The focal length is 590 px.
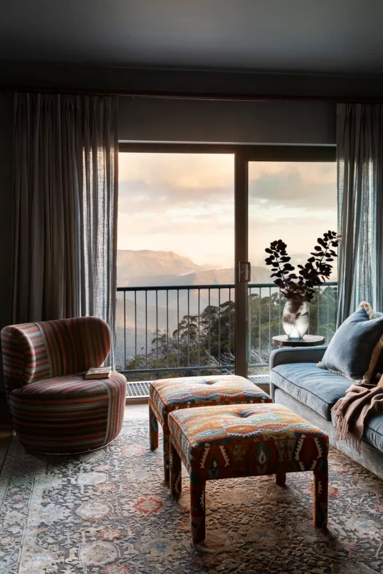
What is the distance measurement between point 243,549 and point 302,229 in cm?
345

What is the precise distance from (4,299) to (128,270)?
4.15ft

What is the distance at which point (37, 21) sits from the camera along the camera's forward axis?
390 cm

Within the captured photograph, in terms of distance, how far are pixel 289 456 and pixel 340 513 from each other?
52 cm

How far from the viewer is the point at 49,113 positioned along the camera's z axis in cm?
473

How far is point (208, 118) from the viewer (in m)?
5.05

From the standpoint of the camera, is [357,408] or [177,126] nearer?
[357,408]

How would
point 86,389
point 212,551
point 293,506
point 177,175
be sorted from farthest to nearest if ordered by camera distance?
point 177,175 → point 86,389 → point 293,506 → point 212,551

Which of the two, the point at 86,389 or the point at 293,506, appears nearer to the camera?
the point at 293,506

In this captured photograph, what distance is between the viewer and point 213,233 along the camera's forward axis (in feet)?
18.8

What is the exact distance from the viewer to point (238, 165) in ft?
17.2

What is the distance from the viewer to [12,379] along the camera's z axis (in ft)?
12.7

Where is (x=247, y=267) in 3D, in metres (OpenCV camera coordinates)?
(0.50, -0.17, 5.27)

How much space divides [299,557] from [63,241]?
308cm

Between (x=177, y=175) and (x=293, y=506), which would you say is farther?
(x=177, y=175)

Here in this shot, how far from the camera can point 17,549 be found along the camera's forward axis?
2.53m

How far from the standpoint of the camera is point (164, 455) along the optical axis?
10.9 feet

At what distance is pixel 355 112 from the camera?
17.0 ft

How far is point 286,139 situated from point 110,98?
1.57m

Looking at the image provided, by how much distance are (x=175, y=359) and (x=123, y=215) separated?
1.54m

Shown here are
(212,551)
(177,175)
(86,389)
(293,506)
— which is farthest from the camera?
(177,175)

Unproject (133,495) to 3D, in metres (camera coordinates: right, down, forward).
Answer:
(-0.30, 1.09, 3.12)

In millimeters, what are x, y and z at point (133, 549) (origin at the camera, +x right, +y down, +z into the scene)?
(-247, 1114, 2531)
